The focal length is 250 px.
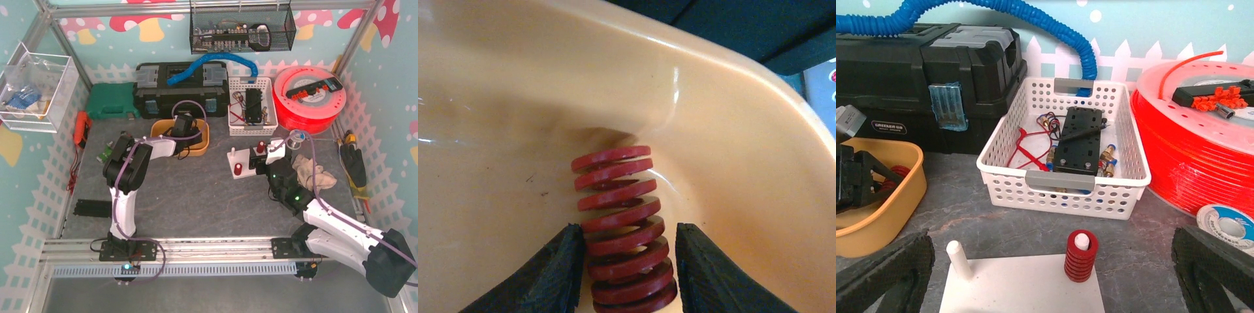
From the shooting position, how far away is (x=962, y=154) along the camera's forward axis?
449 millimetres

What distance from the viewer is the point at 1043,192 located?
31.6 cm

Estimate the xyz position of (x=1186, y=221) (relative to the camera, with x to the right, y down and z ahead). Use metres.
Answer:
(0.194, 0.089, 0.339)

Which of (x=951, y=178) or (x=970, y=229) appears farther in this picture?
(x=951, y=178)

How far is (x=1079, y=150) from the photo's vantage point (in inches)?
16.19

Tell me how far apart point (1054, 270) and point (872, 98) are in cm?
35.1

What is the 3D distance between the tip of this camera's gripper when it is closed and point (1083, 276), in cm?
18.5

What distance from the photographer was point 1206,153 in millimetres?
291

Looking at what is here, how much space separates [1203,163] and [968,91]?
0.309 m

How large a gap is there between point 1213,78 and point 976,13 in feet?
1.407

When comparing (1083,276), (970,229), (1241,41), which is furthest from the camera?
(1241,41)

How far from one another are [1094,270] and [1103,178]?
0.099m

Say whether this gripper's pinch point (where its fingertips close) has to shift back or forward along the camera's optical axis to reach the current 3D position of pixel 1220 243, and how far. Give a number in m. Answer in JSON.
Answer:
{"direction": "back", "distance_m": 0.021}

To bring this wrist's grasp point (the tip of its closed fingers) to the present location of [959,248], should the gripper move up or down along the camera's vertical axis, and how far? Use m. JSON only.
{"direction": "down", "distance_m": 0.052}

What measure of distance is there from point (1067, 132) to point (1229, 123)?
0.234 m

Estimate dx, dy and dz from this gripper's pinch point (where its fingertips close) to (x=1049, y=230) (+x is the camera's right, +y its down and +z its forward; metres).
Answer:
(0.007, 0.063, 0.233)

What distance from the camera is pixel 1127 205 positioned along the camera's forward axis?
0.314 metres

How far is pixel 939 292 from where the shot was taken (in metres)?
0.266

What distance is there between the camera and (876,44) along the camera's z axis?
34.8 cm

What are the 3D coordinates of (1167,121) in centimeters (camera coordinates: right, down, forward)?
(15.8, -4.4, 32.0)

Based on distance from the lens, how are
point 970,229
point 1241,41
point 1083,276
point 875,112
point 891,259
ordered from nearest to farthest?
point 891,259, point 1083,276, point 970,229, point 875,112, point 1241,41

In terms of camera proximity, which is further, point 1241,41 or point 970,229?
point 1241,41

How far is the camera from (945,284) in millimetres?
259

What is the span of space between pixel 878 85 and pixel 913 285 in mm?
361

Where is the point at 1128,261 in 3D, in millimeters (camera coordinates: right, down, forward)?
(100, 124, 295)

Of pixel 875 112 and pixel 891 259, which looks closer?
pixel 891 259

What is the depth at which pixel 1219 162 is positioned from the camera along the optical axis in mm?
285
